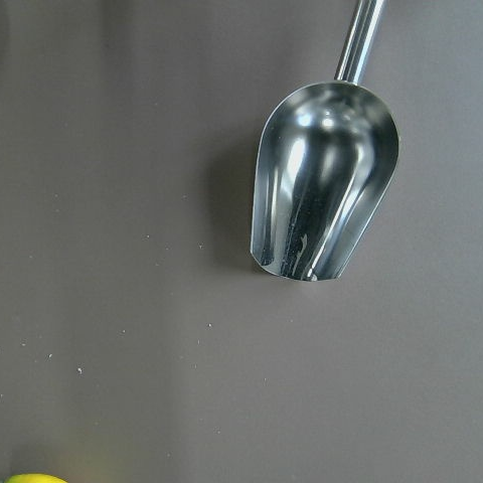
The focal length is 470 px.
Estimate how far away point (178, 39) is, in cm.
37.4
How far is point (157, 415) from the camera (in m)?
0.38
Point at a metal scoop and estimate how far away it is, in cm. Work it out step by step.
Location: (328, 155)
Edges: (265, 125), (398, 150)
Apparent size = sqrt((398 - 265)^2 + (150 - 125)^2) = 135 px
True size: about 9.4 cm
Distance from the camera = focal length * true size / apparent size = 470 * 9.4 / 135 = 32.7 cm
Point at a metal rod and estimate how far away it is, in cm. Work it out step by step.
Location: (350, 70)
Edges: (347, 36), (371, 43)
Apparent size = sqrt((371 - 347)^2 + (43 - 36)^2) = 25 px
True size: about 1.7 cm
Distance from the camera = focal length * true size / apparent size = 470 * 1.7 / 25 = 32.0 cm
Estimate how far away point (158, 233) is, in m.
0.38
